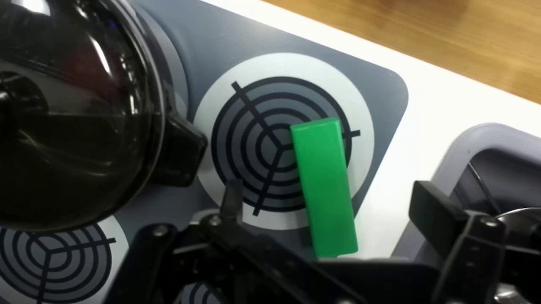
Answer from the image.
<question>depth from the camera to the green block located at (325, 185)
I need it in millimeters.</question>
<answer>Its depth is about 191 mm.</answer>
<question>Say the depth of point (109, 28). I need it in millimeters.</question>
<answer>Its depth is about 124 mm.</answer>
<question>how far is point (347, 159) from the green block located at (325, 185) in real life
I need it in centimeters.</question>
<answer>It's about 2.7 cm.</answer>
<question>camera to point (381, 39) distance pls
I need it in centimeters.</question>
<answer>Roughly 67.0 cm.</answer>
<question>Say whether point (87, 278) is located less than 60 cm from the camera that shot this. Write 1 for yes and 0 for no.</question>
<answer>1</answer>
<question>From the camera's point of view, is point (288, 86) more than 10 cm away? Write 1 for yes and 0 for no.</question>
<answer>1</answer>
